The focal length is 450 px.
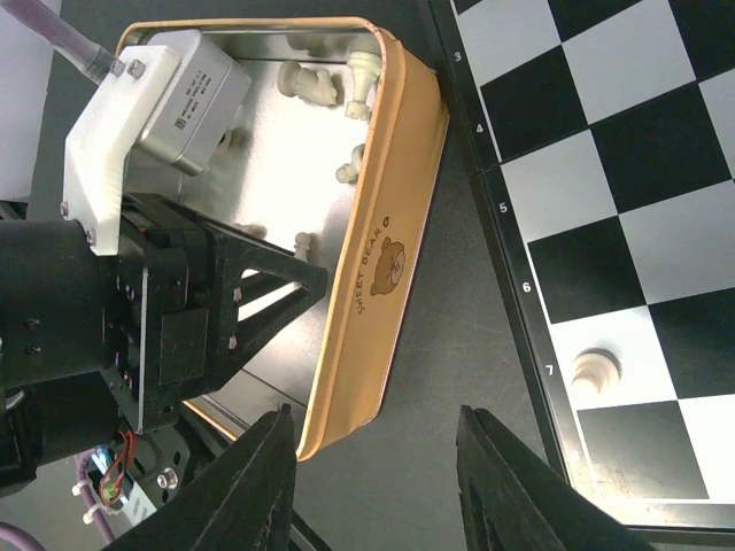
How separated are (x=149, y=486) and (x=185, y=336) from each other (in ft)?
0.802

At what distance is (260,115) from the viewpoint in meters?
0.261

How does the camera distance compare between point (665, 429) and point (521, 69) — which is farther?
point (521, 69)

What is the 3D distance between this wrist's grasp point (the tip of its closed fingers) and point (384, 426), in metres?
0.136

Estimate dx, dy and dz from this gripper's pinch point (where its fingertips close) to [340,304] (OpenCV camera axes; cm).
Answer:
(-1.1, -2.3, 7.7)

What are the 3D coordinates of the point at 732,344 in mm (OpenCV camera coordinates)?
(112, 21, 135)

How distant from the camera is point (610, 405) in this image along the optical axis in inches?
6.09

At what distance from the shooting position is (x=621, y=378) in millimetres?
152

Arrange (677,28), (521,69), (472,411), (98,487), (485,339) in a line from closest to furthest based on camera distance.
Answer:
(472,411) → (677,28) → (521,69) → (485,339) → (98,487)

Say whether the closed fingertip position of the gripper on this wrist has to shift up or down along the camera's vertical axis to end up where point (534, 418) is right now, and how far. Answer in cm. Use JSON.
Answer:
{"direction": "down", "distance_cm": 2.5}

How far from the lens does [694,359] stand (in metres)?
0.141

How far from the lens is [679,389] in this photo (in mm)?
143

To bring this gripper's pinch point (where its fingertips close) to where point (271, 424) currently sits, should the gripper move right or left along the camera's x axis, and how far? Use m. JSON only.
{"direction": "left", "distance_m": 0.019}

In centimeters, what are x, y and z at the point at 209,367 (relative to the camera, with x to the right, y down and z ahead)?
(-5.7, 3.4, 16.7)

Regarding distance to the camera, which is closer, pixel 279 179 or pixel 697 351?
pixel 697 351

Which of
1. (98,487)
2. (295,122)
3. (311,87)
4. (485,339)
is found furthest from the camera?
(98,487)

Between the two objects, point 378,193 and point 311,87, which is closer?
point 378,193

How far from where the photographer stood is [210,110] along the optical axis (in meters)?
0.156

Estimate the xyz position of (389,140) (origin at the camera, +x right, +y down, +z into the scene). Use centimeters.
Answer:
(1.0, -5.0, 16.4)

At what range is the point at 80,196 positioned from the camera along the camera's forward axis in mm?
145

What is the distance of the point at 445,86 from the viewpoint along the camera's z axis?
0.607 ft

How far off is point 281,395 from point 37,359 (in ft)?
0.452

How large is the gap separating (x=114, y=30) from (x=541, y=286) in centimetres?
38.2

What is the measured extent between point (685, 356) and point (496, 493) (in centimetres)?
11.1

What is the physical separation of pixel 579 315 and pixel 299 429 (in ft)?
0.518

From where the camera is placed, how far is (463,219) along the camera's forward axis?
198mm

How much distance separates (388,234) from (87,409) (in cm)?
26.4
